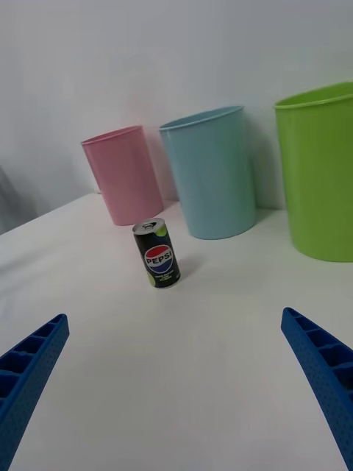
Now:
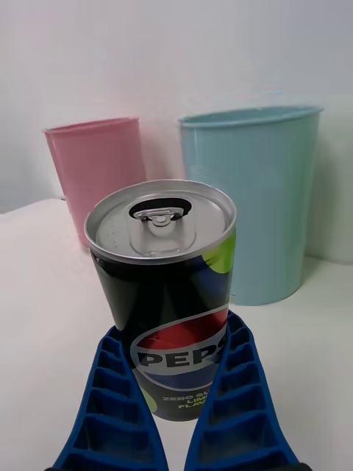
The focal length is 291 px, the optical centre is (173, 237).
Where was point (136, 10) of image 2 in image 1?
[134, 54]
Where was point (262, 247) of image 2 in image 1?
[217, 198]
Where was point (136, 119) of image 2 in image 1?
[141, 126]
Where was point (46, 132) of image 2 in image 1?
[82, 143]
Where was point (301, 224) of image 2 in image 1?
[242, 182]
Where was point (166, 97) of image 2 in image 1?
[160, 109]
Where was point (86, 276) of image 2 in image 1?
[116, 237]
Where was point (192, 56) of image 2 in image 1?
[172, 80]
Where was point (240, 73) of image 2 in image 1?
[203, 88]
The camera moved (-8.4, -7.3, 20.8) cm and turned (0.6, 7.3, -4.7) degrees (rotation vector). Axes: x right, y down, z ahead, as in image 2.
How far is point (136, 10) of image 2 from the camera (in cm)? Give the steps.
Match in image 1: (134, 54)
Lens distortion: too large to triangulate
Depth by eye ≈ 45.6 cm
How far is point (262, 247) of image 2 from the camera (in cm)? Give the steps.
Match in image 1: (217, 198)
Lens distortion: small
Corrected for the turn = (217, 198) rotated by (-0.6, -7.3, 4.7) degrees = (182, 204)
Parallax in x = 182 − 262 = -80 px
Pixels from centre = 182 − 173 = 9 px
Depth = (focal length × move right − pixels from centre × move ahead) ÷ parallax = (291 × (-8.4) − 9 × 20.8) ÷ (-80) = (-2444.4 − 187.2) ÷ (-80) = -2631.6 ÷ (-80) = 32.9 cm
